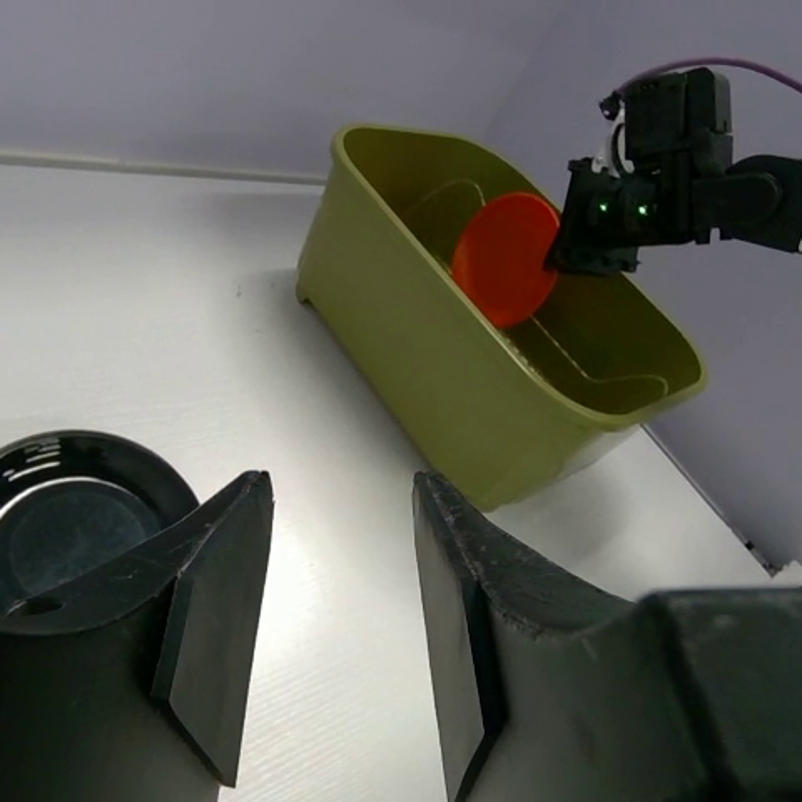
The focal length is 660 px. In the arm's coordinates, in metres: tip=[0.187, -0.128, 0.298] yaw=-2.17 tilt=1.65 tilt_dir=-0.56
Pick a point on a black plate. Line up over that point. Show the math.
Black plate: pixel (54, 505)
Where the gripper would land: (121, 795)
Gap right in the image ≈ -0.082 m
Gap up in the image ≈ 0.148 m
Image right, in the arm's axes = (cos(yaw), sin(yaw)) = (cos(-2.17), sin(-2.17)) = (-0.564, -0.826)
Image up, in the arm's axes = (-sin(yaw), cos(yaw)) = (0.826, -0.564)
Move = gap right · image right + gap up · image up = -0.082 · (-0.564, -0.826) + 0.148 · (0.826, -0.564) = (0.168, -0.016) m
New position = tip + move = (0.187, -0.128) + (0.168, -0.016) = (0.355, -0.144) m
Distance to move = √(0.168² + (-0.016)²) = 0.169 m
Already lined up (within 0.02 m)? 0.169 ≥ 0.02, so no
